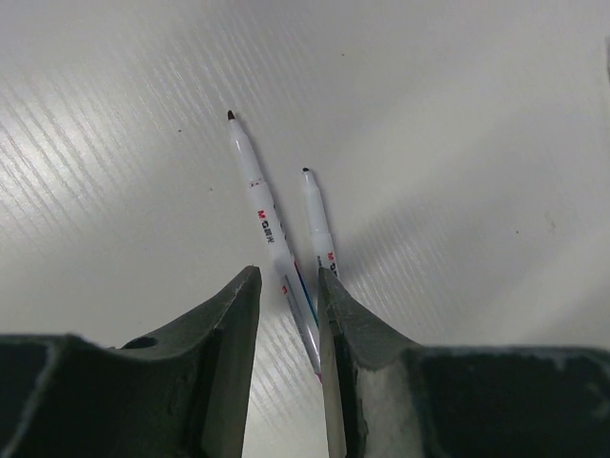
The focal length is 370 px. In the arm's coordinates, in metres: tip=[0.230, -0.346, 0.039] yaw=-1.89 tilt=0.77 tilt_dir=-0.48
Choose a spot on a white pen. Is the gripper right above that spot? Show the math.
White pen: pixel (270, 226)
Going straight down, the gripper lands at: (300, 268)
Gap right in the image ≈ -0.014 m
Gap up in the image ≈ 0.019 m
Image right, in the arm's axes = (cos(yaw), sin(yaw)) = (cos(-1.89), sin(-1.89)) = (-0.314, -0.949)
Image up, in the arm's axes = (-sin(yaw), cos(yaw)) = (0.949, -0.314)
Move = gap right × image right + gap up × image up = -0.014 × (-0.314, -0.949) + 0.019 × (0.949, -0.314) = (0.022, 0.007) m
Goal = tip + move = (0.230, -0.346) + (0.022, 0.007) = (0.252, -0.339) m
Length of the move = √(0.022² + 0.007²) = 0.023 m
Lined up (within 0.02 m)? 0.023 ≥ 0.02, so no
